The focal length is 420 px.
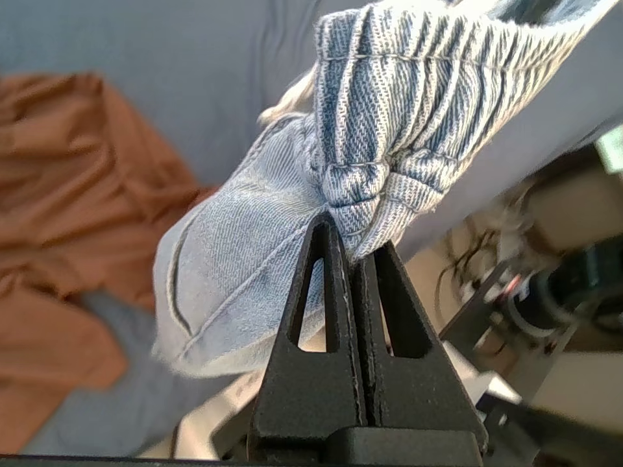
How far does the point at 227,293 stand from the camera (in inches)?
6.49

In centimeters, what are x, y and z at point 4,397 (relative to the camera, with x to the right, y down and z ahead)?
(-34.9, 18.6, 47.0)

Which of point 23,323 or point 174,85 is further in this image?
point 174,85

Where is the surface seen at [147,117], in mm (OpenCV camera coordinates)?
(-251, -177, 646)

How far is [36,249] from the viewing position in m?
0.53

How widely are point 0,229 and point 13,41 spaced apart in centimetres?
31.1

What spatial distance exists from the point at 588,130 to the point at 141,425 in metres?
1.07

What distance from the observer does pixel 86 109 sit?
60.4 cm

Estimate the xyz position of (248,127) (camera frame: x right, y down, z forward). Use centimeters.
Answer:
(-10.1, -17.2, 68.6)

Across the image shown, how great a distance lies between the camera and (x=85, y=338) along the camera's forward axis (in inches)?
20.16

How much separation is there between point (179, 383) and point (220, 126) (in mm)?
388

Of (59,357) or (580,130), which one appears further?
(580,130)

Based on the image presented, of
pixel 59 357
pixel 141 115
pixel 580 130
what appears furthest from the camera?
pixel 580 130

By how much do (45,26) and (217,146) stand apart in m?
0.33

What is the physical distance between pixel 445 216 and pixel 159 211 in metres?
0.49

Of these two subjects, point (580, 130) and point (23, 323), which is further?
point (580, 130)

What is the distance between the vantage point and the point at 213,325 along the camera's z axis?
0.581 ft

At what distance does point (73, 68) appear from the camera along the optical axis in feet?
2.10

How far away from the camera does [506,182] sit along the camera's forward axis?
865 millimetres

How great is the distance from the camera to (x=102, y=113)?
61.4 centimetres

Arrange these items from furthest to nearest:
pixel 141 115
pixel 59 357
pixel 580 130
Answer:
pixel 580 130 → pixel 141 115 → pixel 59 357

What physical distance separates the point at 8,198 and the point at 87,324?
0.631 feet

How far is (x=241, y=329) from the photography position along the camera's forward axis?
16.7cm
